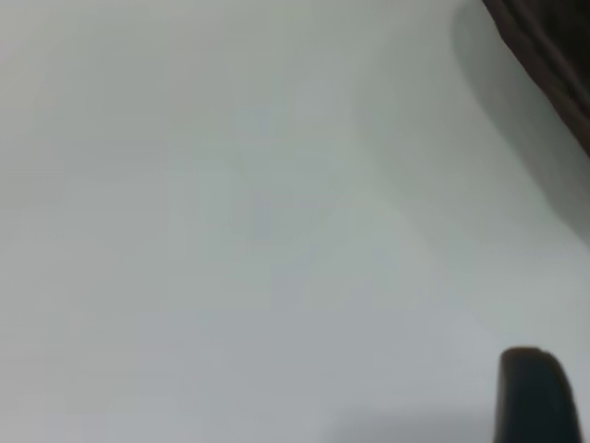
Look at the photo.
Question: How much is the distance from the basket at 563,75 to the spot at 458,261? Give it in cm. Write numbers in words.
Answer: twelve centimetres

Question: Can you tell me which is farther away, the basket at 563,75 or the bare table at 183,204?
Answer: the bare table

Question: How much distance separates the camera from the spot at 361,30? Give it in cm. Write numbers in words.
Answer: fifty-four centimetres

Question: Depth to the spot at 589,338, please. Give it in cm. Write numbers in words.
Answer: forty-nine centimetres

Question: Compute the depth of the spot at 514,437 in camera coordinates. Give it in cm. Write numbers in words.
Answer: ten centimetres

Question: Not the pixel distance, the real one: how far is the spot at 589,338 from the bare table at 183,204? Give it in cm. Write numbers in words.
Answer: twenty-three centimetres

